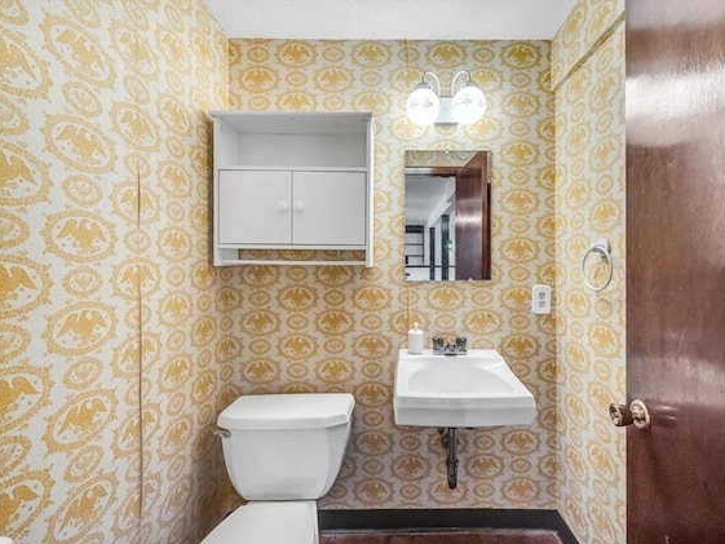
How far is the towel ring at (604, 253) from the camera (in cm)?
130.4
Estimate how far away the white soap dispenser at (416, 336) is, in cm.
165.4
